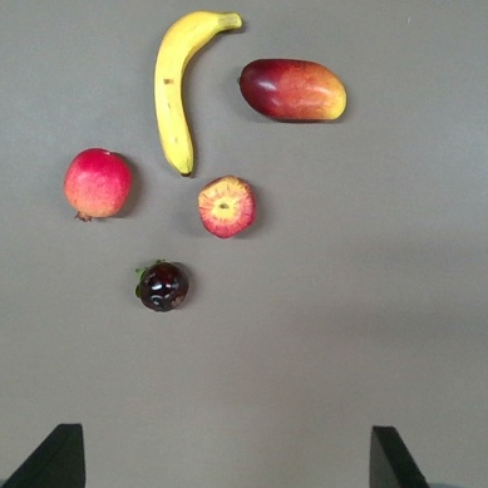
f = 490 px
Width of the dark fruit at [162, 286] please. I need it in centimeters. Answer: 5.8 centimeters
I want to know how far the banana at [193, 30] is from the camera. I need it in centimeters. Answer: 54.4 centimeters
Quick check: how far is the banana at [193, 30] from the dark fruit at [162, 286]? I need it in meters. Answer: 0.294 meters
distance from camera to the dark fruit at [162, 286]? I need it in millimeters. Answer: 578 millimeters
